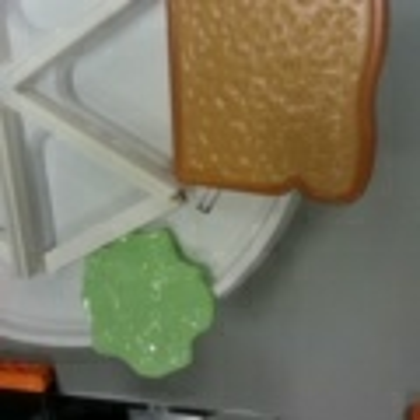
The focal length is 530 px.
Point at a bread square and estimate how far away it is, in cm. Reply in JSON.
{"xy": [274, 92], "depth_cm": 19.9}
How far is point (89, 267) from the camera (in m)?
0.26
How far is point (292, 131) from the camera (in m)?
0.20
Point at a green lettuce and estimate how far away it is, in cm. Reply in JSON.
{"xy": [148, 302], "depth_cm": 25.9}
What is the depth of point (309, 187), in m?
0.21
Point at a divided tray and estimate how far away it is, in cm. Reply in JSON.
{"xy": [54, 316], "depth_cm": 28.4}
